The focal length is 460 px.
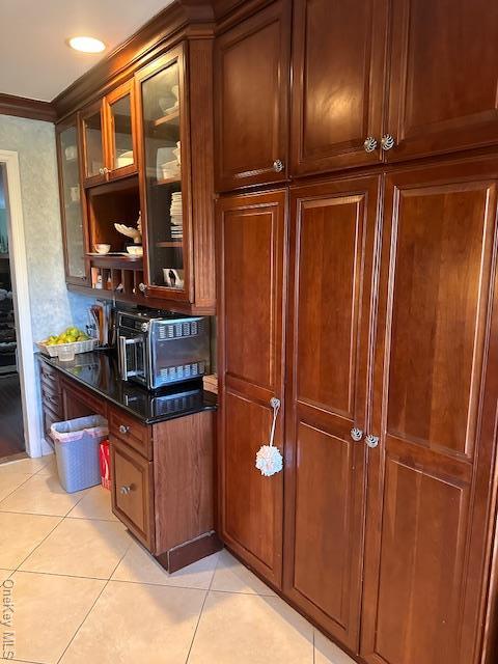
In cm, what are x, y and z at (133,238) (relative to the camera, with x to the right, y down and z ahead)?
(-68, -55, 270)

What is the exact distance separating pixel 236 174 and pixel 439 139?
872 millimetres

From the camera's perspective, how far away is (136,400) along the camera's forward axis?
222cm

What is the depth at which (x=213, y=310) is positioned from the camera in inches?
81.2

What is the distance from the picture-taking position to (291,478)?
1.79m

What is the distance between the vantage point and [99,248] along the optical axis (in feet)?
9.37

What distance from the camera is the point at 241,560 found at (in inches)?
87.6

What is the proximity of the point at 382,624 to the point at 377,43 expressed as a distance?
1.78 m

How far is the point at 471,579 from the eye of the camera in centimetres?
125

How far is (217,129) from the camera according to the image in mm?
1924

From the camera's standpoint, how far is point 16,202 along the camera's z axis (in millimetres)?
3098

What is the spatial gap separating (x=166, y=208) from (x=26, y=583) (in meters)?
1.86

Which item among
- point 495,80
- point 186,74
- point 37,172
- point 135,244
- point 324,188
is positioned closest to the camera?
point 495,80

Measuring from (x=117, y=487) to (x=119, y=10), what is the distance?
217 centimetres

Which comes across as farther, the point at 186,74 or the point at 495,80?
the point at 186,74

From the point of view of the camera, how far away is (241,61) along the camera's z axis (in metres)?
1.77

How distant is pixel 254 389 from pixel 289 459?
31cm

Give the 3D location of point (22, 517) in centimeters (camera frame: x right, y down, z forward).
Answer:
(-131, 107, 266)

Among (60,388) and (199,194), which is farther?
(60,388)

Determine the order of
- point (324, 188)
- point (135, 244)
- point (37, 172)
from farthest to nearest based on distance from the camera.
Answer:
point (37, 172) > point (135, 244) > point (324, 188)

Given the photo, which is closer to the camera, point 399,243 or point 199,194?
point 399,243

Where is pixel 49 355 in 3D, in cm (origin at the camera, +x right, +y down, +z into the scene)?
(-136, 16, 313)

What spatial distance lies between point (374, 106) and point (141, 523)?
6.45 ft
